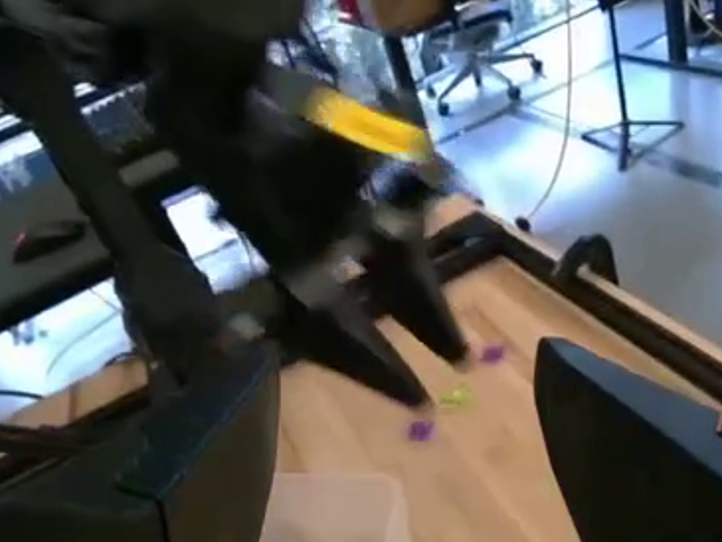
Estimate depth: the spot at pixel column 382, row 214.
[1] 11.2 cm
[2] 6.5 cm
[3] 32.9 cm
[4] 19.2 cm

3

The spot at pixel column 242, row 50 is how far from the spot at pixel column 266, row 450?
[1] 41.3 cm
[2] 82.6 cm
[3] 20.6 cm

3

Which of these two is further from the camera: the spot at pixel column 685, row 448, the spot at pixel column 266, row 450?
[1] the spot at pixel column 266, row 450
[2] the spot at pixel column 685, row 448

1

